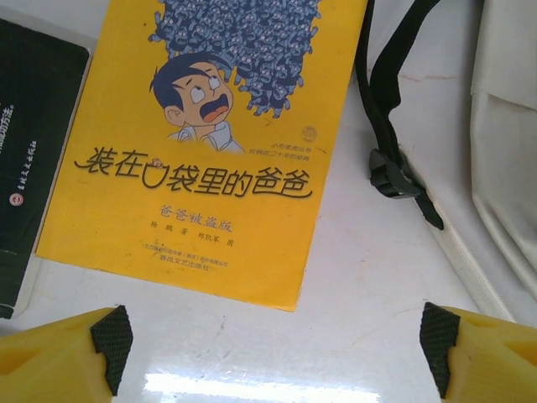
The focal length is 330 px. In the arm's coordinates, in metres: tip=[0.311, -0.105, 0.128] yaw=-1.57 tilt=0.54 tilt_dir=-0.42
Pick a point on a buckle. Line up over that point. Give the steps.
Buckle: pixel (390, 159)
Going straight down, the gripper lands at: (234, 269)
Gap right in the picture ≈ 0.090 m
Gap up in the picture ≈ 0.061 m
Picture right, in the arm's axes = (cos(yaw), sin(yaw)) = (cos(-1.57), sin(-1.57)) = (0.001, -1.000)
Picture up, in the arm's axes = (-sin(yaw), cos(yaw)) = (1.000, 0.001)
Move = gap right × picture right + gap up × picture up = 0.090 × (0.001, -1.000) + 0.061 × (1.000, 0.001) = (0.061, -0.090) m
Target = tip + move = (0.311, -0.105) + (0.061, -0.090) = (0.372, -0.195) m
Length of the move = √(0.061² + (-0.090)²) = 0.109 m
Lined up before the move (within 0.02 m)? 0.109 ≥ 0.02, so no
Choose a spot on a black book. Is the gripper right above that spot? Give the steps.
Black book: pixel (34, 152)
Going straight down, the gripper lands at: (234, 269)
Gap right in the picture ≈ -0.103 m
Gap up in the picture ≈ 0.065 m
Picture right, in the arm's axes = (cos(yaw), sin(yaw)) = (cos(-1.57), sin(-1.57)) = (0.001, -1.000)
Picture up, in the arm's axes = (-sin(yaw), cos(yaw)) = (1.000, 0.001)
Move = gap right × picture right + gap up × picture up = -0.103 × (0.001, -1.000) + 0.065 × (1.000, 0.001) = (0.065, 0.103) m
Target = tip + move = (0.311, -0.105) + (0.065, 0.103) = (0.376, -0.002) m
Length of the move = √(0.065² + 0.103²) = 0.122 m
Lined up (within 0.02 m)? 0.122 ≥ 0.02, so no
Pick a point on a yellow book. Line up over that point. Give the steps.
Yellow book: pixel (209, 125)
Going straight down, the gripper lands at: (234, 269)
Gap right in the picture ≈ -0.013 m
Gap up in the picture ≈ 0.082 m
Picture right, in the arm's axes = (cos(yaw), sin(yaw)) = (cos(-1.57), sin(-1.57)) = (0.001, -1.000)
Picture up, in the arm's axes = (-sin(yaw), cos(yaw)) = (1.000, 0.001)
Move = gap right × picture right + gap up × picture up = -0.013 × (0.001, -1.000) + 0.082 × (1.000, 0.001) = (0.082, 0.013) m
Target = tip + move = (0.311, -0.105) + (0.082, 0.013) = (0.393, -0.092) m
Length of the move = √(0.082² + 0.013²) = 0.083 m
Lined up before the move (within 0.02 m)? 0.083 ≥ 0.02, so no
